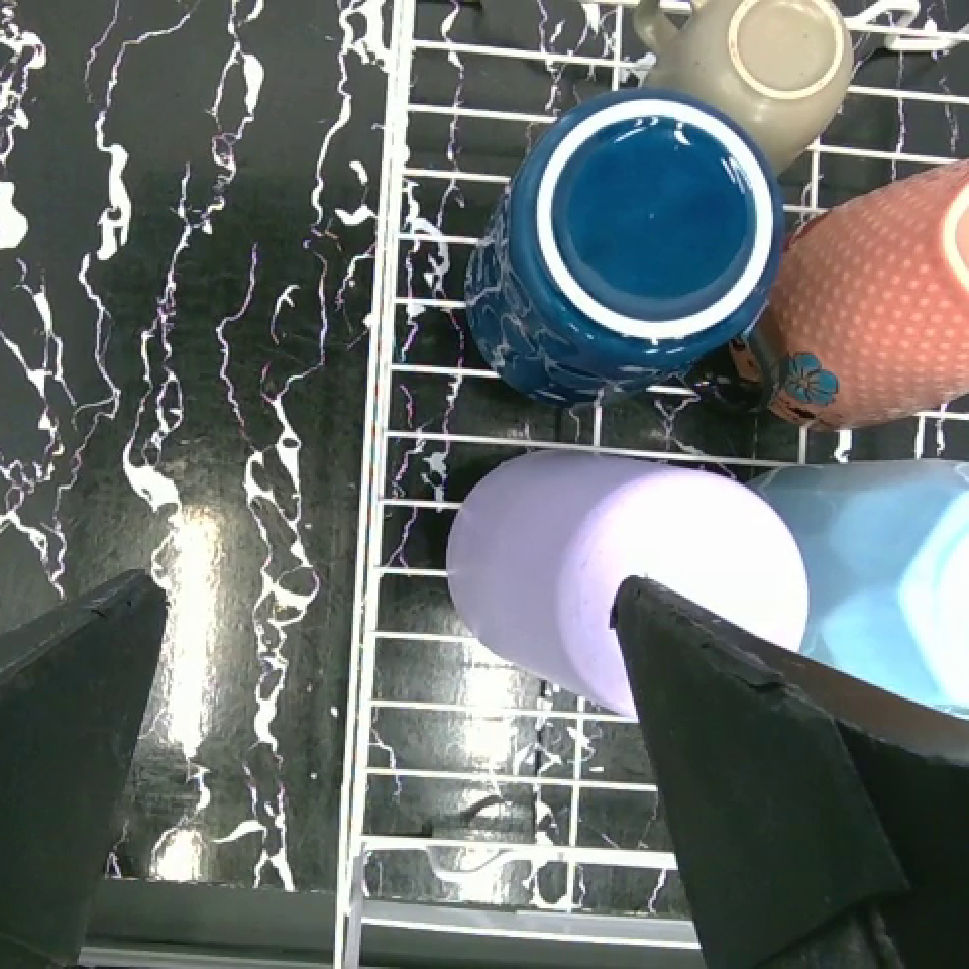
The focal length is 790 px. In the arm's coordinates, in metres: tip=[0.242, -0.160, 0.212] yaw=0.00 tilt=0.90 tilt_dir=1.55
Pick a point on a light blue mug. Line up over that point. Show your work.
Light blue mug: pixel (913, 586)
Going straight down, the gripper lands at: (381, 554)
Error right in the picture ≈ 0.137 m
Error up in the picture ≈ -0.001 m
Picture right, in the arm's axes = (cos(yaw), sin(yaw)) = (cos(0.00), sin(0.00)) = (1.000, 0.000)
Picture up, in the arm's axes = (-sin(yaw), cos(yaw)) = (0.000, 1.000)
Move = error right * picture right + error up * picture up = 0.137 * (1.000, 0.000) + (-0.001) * (0.000, 1.000) = (0.137, -0.001) m
New position = tip + move = (0.242, -0.160) + (0.137, -0.001) = (0.379, -0.161) m
Length of the move = sqrt(0.137^2 + (-0.001)^2) = 0.137 m
Already lined up (within 0.02 m)? 0.137 >= 0.02, so no
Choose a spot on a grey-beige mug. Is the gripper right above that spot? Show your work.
Grey-beige mug: pixel (764, 63)
Going straight down, the gripper lands at: (381, 554)
Error right in the picture ≈ 0.125 m
Error up in the picture ≈ 0.169 m
Picture right, in the arm's axes = (cos(yaw), sin(yaw)) = (cos(0.00), sin(0.00)) = (1.000, 0.000)
Picture up, in the arm's axes = (-sin(yaw), cos(yaw)) = (0.000, 1.000)
Move = error right * picture right + error up * picture up = 0.125 * (1.000, 0.000) + 0.169 * (0.000, 1.000) = (0.125, 0.169) m
New position = tip + move = (0.242, -0.160) + (0.125, 0.169) = (0.367, 0.009) m
Length of the move = sqrt(0.125^2 + 0.169^2) = 0.210 m
Lined up (within 0.02 m)? 0.210 >= 0.02, so no
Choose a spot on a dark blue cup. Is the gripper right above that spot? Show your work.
Dark blue cup: pixel (642, 233)
Going straight down, the gripper lands at: (381, 554)
Error right in the picture ≈ 0.073 m
Error up in the picture ≈ 0.098 m
Picture right, in the arm's axes = (cos(yaw), sin(yaw)) = (cos(0.00), sin(0.00)) = (1.000, 0.000)
Picture up, in the arm's axes = (-sin(yaw), cos(yaw)) = (0.000, 1.000)
Move = error right * picture right + error up * picture up = 0.073 * (1.000, 0.000) + 0.098 * (0.000, 1.000) = (0.073, 0.098) m
New position = tip + move = (0.242, -0.160) + (0.073, 0.098) = (0.315, -0.062) m
Length of the move = sqrt(0.073^2 + 0.098^2) = 0.122 m
Lined up (within 0.02 m)? 0.122 >= 0.02, so no
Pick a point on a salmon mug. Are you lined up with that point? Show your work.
Salmon mug: pixel (905, 281)
Going straight down, the gripper lands at: (381, 554)
Error right in the picture ≈ 0.148 m
Error up in the picture ≈ 0.085 m
Picture right, in the arm's axes = (cos(yaw), sin(yaw)) = (cos(0.00), sin(0.00)) = (1.000, 0.000)
Picture up, in the arm's axes = (-sin(yaw), cos(yaw)) = (0.000, 1.000)
Move = error right * picture right + error up * picture up = 0.148 * (1.000, 0.000) + 0.085 * (0.000, 1.000) = (0.148, 0.085) m
New position = tip + move = (0.242, -0.160) + (0.148, 0.085) = (0.390, -0.075) m
Length of the move = sqrt(0.148^2 + 0.085^2) = 0.171 m
Lined up (within 0.02 m)? 0.171 >= 0.02, so no
